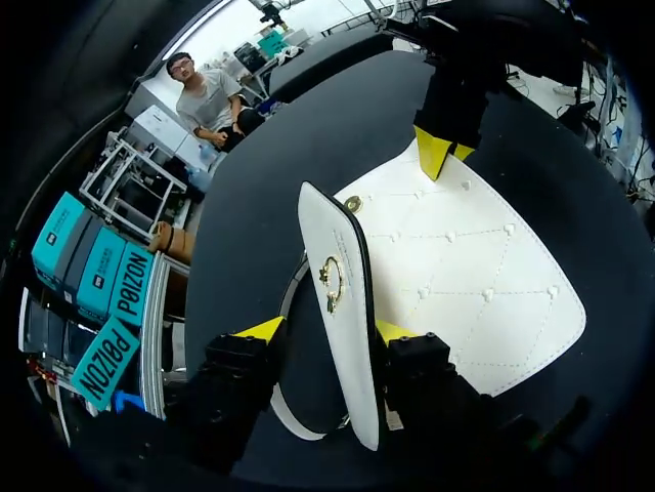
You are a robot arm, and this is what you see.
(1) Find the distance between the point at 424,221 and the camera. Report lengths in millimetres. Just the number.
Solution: 141
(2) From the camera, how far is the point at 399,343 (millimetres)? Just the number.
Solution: 79
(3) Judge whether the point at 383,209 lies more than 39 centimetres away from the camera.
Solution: nope
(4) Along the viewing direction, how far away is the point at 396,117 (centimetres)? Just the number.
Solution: 26.8
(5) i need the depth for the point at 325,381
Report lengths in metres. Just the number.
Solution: 0.164
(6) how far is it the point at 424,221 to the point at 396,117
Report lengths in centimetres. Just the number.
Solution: 21.5
